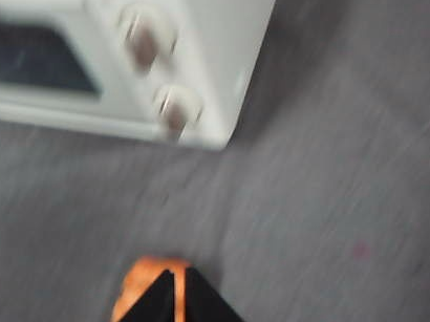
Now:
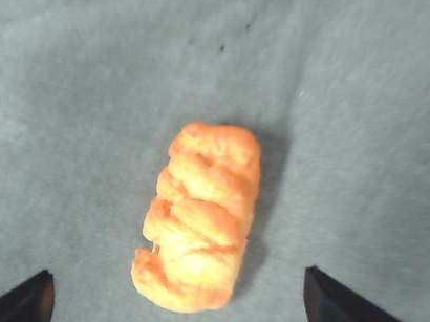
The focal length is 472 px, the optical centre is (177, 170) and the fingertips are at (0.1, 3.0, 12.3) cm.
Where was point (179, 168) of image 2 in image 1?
[133, 295]
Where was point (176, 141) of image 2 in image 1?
[130, 272]
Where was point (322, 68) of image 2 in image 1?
[243, 216]
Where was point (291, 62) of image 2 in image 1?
[219, 210]
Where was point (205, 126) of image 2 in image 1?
[153, 259]
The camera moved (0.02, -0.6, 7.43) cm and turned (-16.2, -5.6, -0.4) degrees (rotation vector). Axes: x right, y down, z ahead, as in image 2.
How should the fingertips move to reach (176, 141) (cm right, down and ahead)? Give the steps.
Same point in image 1: (130, 272)
Lens distortion: small
Without the rotation = (130, 272) rotated by (16.2, 5.6, 0.4) degrees = (177, 137)
Parallax in y = 137 - 141 = -4 px, too small to triangulate
Depth: about 28.3 cm
Right of the camera = (x - centre x) * depth / focal length = (176 - 177) * 28.3 / 472 = -0.1 cm
Down from the camera = (y - centre y) * depth / focal length = (141 - 170) * 28.3 / 472 = -1.7 cm
Offset = (right, down, depth) - fingertips = (-0.1, -1.7, 28.3) - (0.1, 3.0, 12.3) = (-0.2, -4.7, 16.0) cm
Would the fingertips close on that exact spot? no
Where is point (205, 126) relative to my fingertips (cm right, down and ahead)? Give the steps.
Same point in image 1: (153, 259)
Lens distortion: small
Without the rotation = (153, 259) rotated by (16.2, 5.6, 0.4) degrees = (199, 124)
Parallax in x = 199 - 205 = -6 px, too small to triangulate
Depth: about 27.6 cm
Right of the camera = (x - centre x) * depth / focal length = (205 - 177) * 27.6 / 472 = 1.6 cm
Down from the camera = (y - centre y) * depth / focal length = (126 - 170) * 27.6 / 472 = -2.6 cm
Offset = (right, down, depth) - fingertips = (1.6, -2.6, 27.6) - (0.1, 3.0, 12.3) = (1.5, -5.6, 15.3) cm
Would the fingertips close on that exact spot? no
